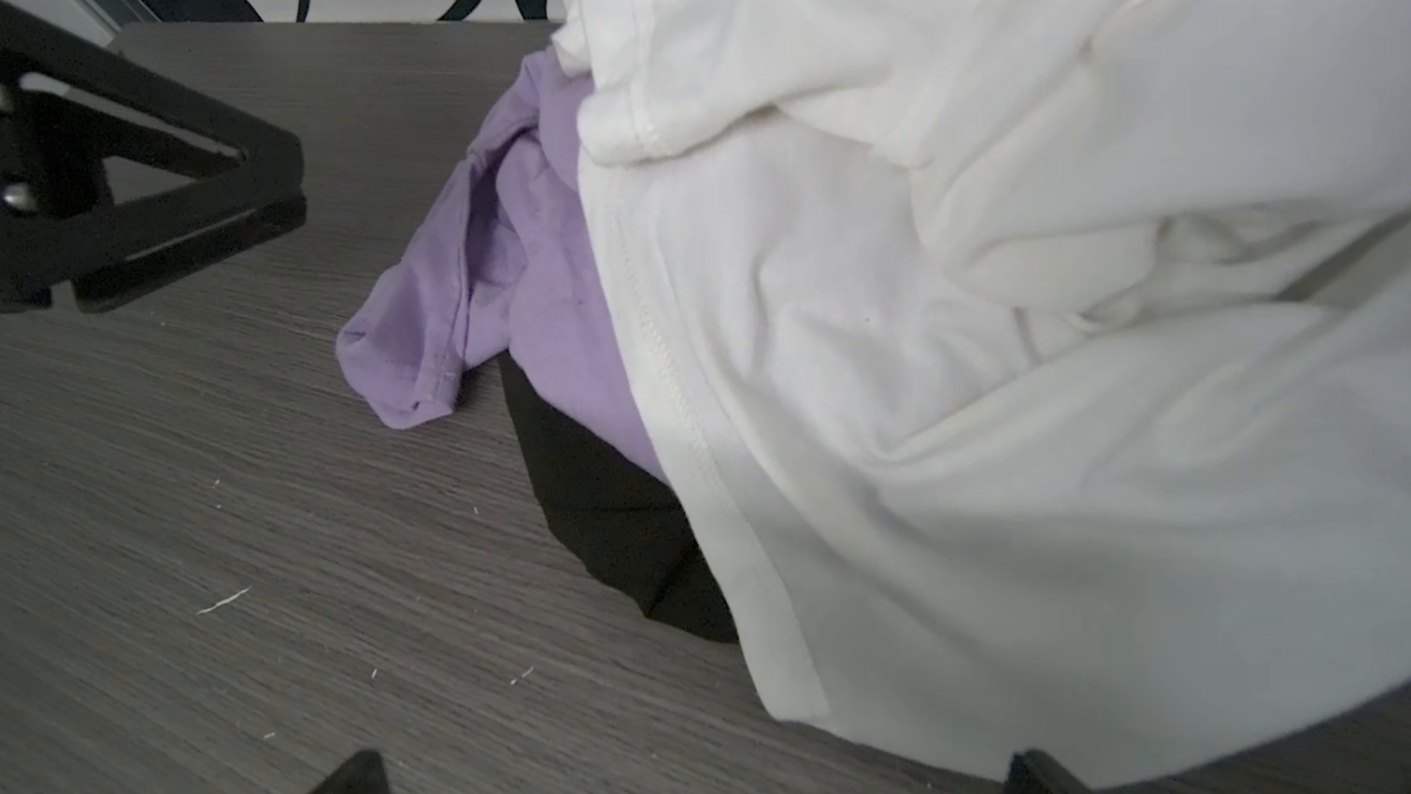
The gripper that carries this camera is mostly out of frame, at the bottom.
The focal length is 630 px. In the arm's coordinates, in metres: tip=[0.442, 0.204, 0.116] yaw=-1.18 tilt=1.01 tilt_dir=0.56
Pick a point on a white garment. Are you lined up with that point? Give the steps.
White garment: at (1108, 244)
Where the gripper would land if it went straight down: (803, 783)
Offset right in the image ≈ 0.076 m
Offset up in the image ≈ 0.078 m
Image right, in the arm's axes = (cos(yaw), sin(yaw)) = (cos(-1.18), sin(-1.18)) = (0.381, -0.925)
Image up, in the arm's axes = (-sin(yaw), cos(yaw)) = (0.925, 0.381)
Move = offset right · image right + offset up · image up = 0.076 · (0.381, -0.925) + 0.078 · (0.925, 0.381) = (0.101, -0.041) m
Target = tip + move = (0.442, 0.204) + (0.101, -0.041) = (0.543, 0.163) m
Length of the move = √(0.101² + (-0.041)²) = 0.109 m
Lined up (within 0.02 m)? 0.109 ≥ 0.02, so no
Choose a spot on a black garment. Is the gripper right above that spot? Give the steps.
Black garment: at (613, 525)
Where the gripper would land if it went straight down: (803, 783)
Offset right in the image ≈ -0.049 m
Offset up in the image ≈ 0.065 m
Image right, in the arm's axes = (cos(yaw), sin(yaw)) = (cos(-1.18), sin(-1.18)) = (0.381, -0.925)
Image up, in the arm's axes = (-sin(yaw), cos(yaw)) = (0.925, 0.381)
Move = offset right · image right + offset up · image up = -0.049 · (0.381, -0.925) + 0.065 · (0.925, 0.381) = (0.041, 0.070) m
Target = tip + move = (0.442, 0.204) + (0.041, 0.070) = (0.483, 0.274) m
Length of the move = √(0.041² + 0.070²) = 0.081 m
Lined up (within 0.02 m)? 0.081 ≥ 0.02, so no
